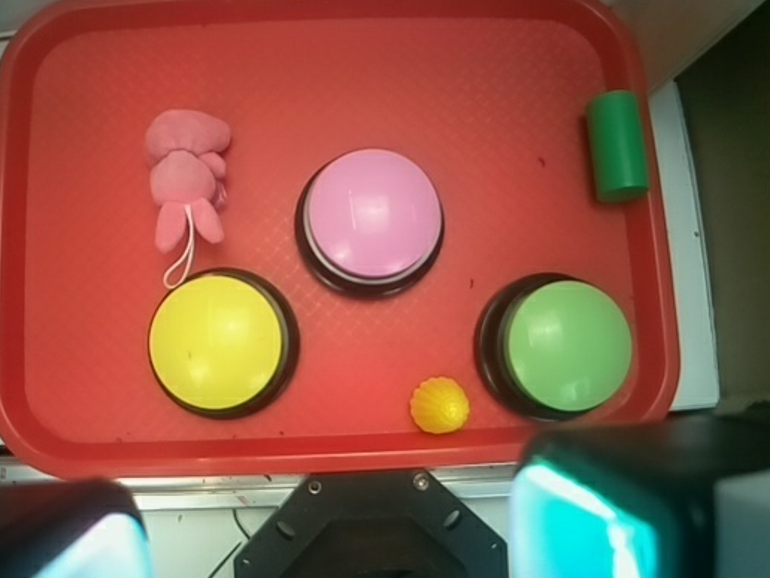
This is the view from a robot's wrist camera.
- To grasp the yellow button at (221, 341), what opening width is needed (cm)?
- 7.1 centimetres
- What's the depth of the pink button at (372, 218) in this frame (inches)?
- 10.4 inches
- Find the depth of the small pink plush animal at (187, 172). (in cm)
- 25.9 centimetres
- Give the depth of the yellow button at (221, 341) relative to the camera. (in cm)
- 25.3 centimetres
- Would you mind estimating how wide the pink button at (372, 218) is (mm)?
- 76 millimetres
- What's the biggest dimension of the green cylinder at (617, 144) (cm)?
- 6.5 centimetres
